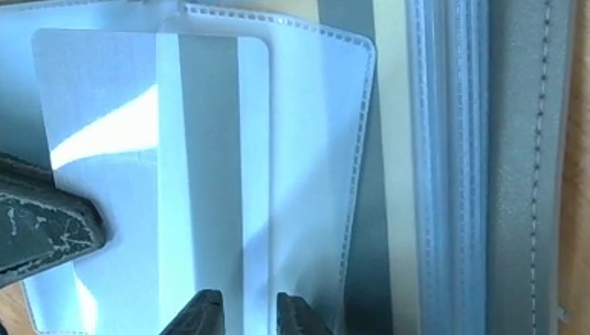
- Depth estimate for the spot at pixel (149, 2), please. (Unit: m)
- 0.150 meters
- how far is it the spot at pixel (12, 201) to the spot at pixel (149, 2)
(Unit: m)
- 0.057 meters
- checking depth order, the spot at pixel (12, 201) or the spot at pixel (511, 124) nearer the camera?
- the spot at pixel (511, 124)
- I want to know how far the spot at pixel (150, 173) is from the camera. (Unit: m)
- 0.153 meters
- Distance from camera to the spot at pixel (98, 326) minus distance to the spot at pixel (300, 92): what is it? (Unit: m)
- 0.049 meters
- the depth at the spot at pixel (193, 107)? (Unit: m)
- 0.143 meters
